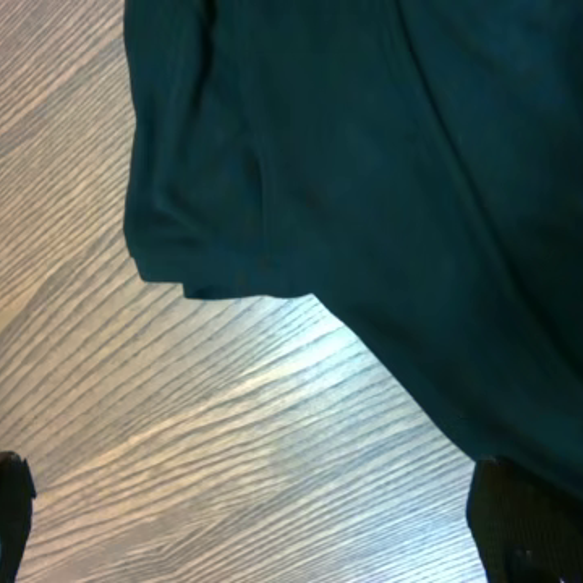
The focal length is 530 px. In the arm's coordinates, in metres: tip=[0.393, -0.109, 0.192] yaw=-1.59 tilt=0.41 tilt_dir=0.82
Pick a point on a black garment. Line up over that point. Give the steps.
Black garment: pixel (475, 167)
Going straight down, the gripper lands at: (363, 304)
Gap right in the picture: about 0.049 m
Gap up in the picture: about 0.068 m
Picture right, in the arm's axes = (cos(yaw), sin(yaw)) = (cos(-1.59), sin(-1.59)) = (-0.019, -1.000)
Picture up, in the arm's axes = (-sin(yaw), cos(yaw)) = (1.000, -0.019)
Move = gap right * picture right + gap up * picture up = 0.049 * (-0.019, -1.000) + 0.068 * (1.000, -0.019) = (0.067, -0.050) m
Goal = tip + move = (0.393, -0.109) + (0.067, -0.050) = (0.460, -0.159) m
Distance to move = sqrt(0.067^2 + (-0.050)^2) = 0.084 m
Lined up already (within 0.02 m)? 0.084 >= 0.02, so no
